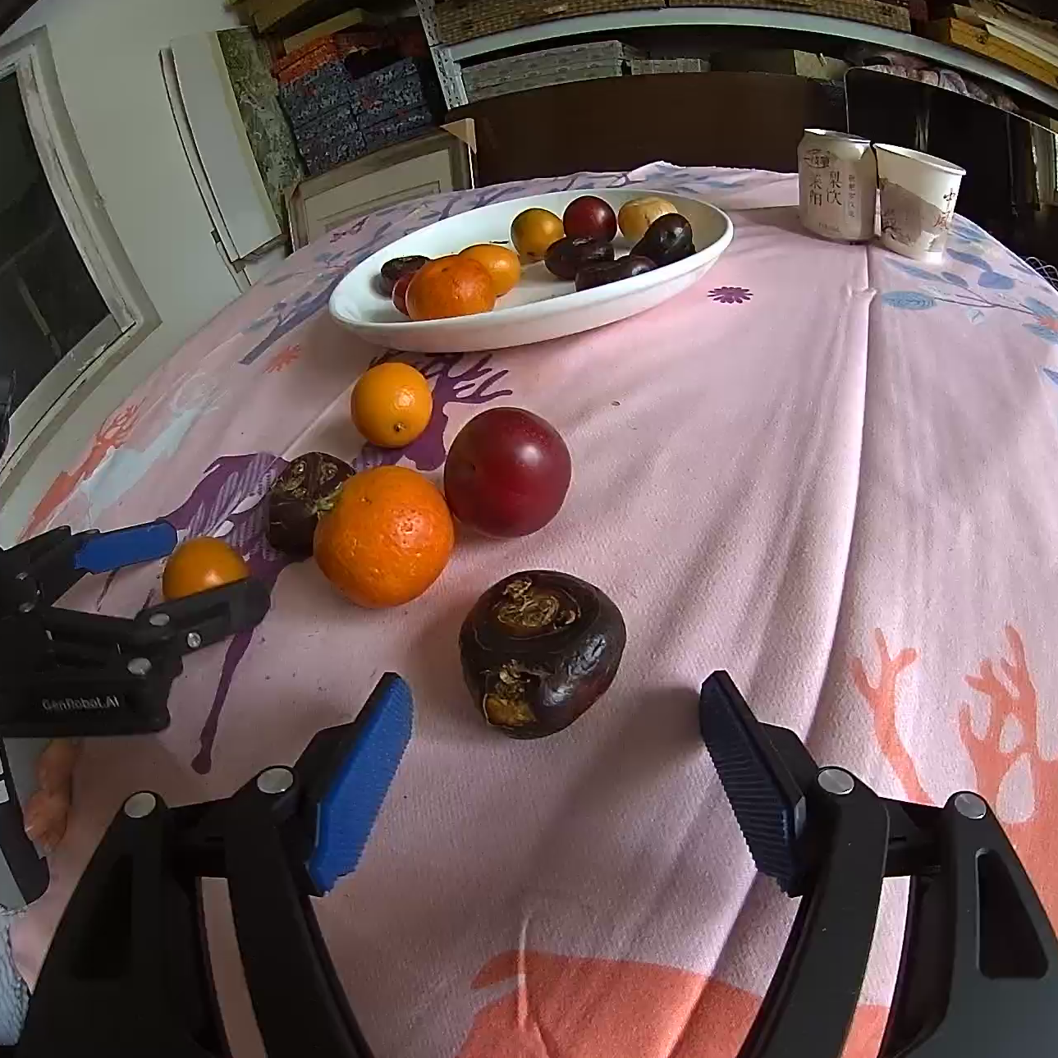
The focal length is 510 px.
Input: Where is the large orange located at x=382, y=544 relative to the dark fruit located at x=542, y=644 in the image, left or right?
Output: left
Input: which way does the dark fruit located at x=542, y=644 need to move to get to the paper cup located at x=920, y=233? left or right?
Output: right
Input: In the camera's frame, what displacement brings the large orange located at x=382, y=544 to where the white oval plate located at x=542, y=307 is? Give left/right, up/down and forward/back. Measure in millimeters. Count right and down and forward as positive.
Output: 43, -99, 57
